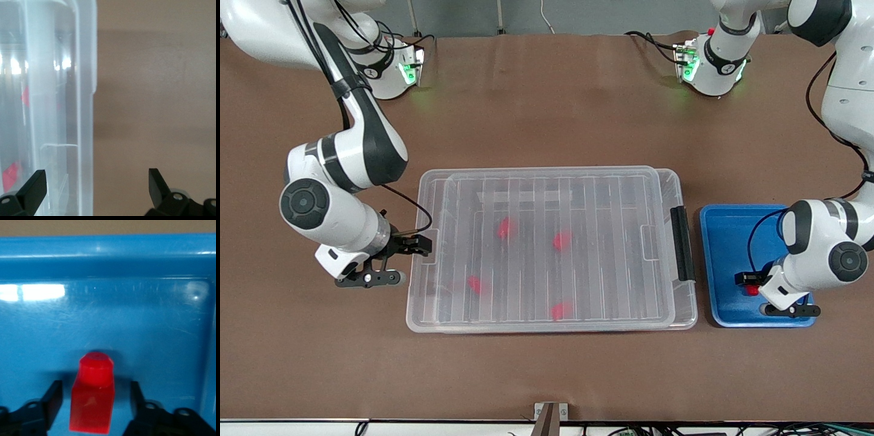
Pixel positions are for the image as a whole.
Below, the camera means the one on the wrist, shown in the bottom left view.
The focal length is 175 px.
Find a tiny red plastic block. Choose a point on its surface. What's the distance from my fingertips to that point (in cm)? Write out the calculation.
Where the fingertips would meet: pixel (95, 395), depth ≈ 16.4 cm
Tiny red plastic block: pixel (92, 400), depth ≈ 12.5 cm
Ahead = object depth - fingertip depth = 12.5 - 16.4 = -3.9 cm
Right of the fingertips ≈ 0.0 cm
Down from the fingertips ≈ -1.1 cm
Straight-line distance = √(ahead² + right² + down²) = √((-3.9)² + 0.0² + (-1.1)²) = 4.1 cm
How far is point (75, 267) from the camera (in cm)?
11.4
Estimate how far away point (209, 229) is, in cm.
12.6
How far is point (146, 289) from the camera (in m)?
0.135
